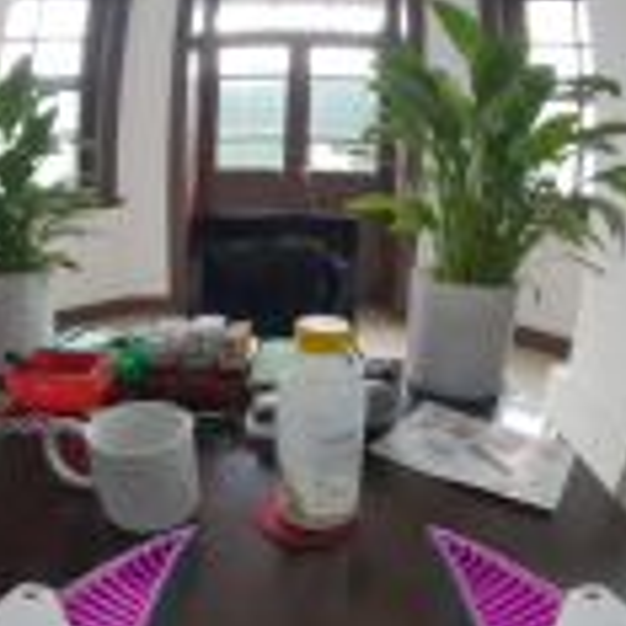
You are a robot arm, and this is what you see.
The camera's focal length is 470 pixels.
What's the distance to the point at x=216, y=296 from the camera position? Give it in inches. approx. 43.1in
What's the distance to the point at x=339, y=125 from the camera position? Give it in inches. approx. 135.7in
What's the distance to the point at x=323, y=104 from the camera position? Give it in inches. approx. 133.8in
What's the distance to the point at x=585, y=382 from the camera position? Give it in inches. approx. 52.0in
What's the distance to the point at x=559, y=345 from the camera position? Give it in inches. approx. 115.6in
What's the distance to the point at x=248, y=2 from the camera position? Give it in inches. approx. 123.7in
